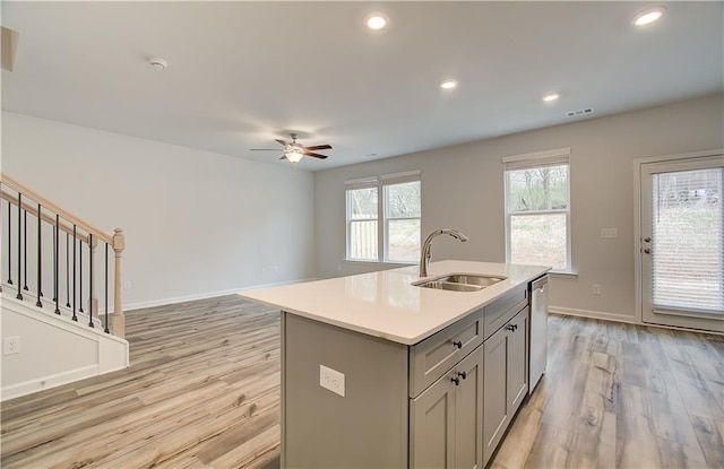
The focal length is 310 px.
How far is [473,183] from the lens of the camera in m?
5.08

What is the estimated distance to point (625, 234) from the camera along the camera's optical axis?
12.8 ft

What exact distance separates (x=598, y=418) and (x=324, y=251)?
5862 mm

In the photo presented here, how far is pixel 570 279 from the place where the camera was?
429 centimetres

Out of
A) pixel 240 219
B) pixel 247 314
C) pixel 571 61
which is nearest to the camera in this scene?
pixel 571 61

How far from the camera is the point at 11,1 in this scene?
77.0 inches

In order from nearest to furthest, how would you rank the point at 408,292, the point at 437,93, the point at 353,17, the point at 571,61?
the point at 408,292 < the point at 353,17 < the point at 571,61 < the point at 437,93

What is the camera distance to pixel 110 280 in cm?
443

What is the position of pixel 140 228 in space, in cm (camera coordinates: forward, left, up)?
(476, 334, 9)

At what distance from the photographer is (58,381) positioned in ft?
7.89

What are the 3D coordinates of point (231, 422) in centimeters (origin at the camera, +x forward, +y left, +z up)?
(196, 81, -117)

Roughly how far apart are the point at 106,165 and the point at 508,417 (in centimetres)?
557

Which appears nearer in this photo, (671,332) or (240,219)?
(671,332)

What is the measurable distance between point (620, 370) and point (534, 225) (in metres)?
2.34

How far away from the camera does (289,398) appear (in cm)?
141

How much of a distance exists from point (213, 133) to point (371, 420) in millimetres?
4552

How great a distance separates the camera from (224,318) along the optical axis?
427 centimetres

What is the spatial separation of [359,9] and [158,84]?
2.15 meters

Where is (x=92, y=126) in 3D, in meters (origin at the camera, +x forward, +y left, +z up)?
(4.23, 3.62, 1.46)

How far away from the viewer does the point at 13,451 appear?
1.69 metres

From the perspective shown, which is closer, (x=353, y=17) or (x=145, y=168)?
(x=353, y=17)

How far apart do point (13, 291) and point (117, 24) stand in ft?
8.60

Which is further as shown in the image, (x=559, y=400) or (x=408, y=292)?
(x=559, y=400)
